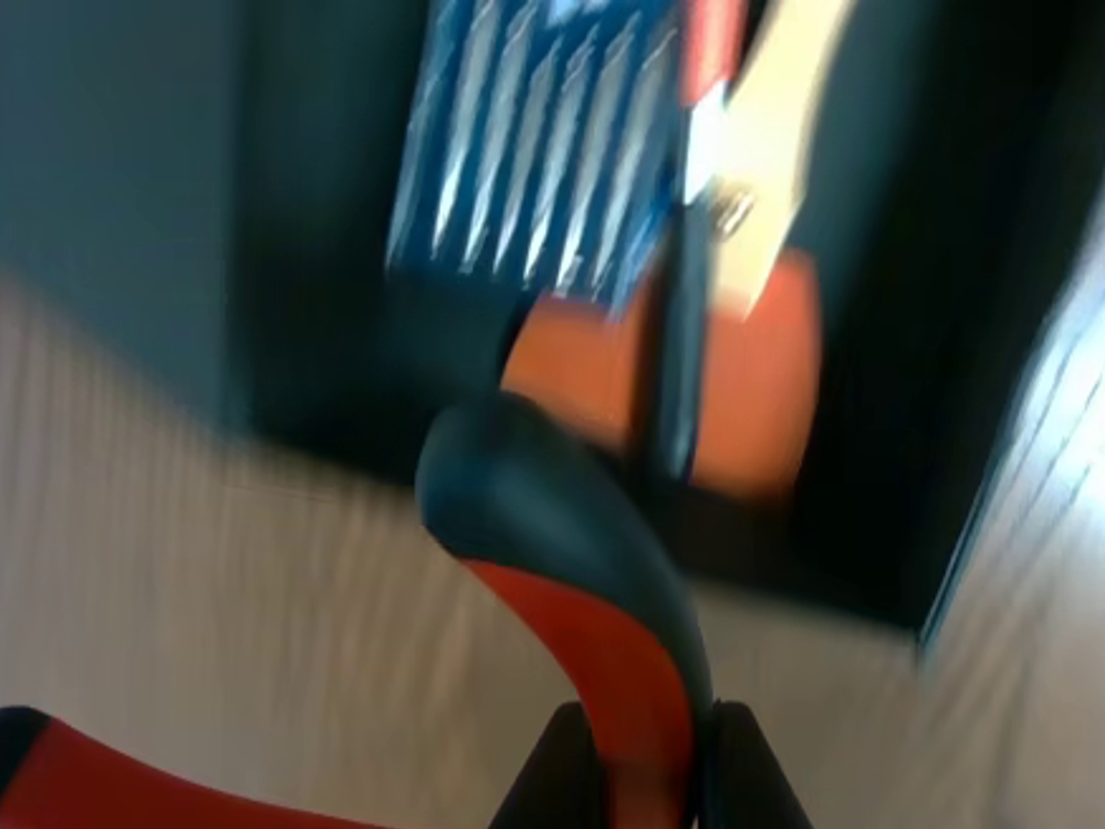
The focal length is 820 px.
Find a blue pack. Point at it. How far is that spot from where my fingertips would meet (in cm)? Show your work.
Where the fingertips would meet: at (655, 746), depth: about 9.5 cm
Blue pack: at (537, 178), depth: about 23.7 cm
Ahead = object depth - fingertip depth = 23.7 - 9.5 = 14.2 cm
Right of the fingertips: about -3.6 cm
Down from the fingertips: about -11.4 cm
Total distance = sqrt(ahead^2 + right^2 + down^2) = sqrt(14.2^2 + (-3.6)^2 + (-11.4)^2) = 18.6 cm
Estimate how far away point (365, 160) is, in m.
0.23
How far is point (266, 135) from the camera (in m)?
0.19
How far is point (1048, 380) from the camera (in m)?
0.24
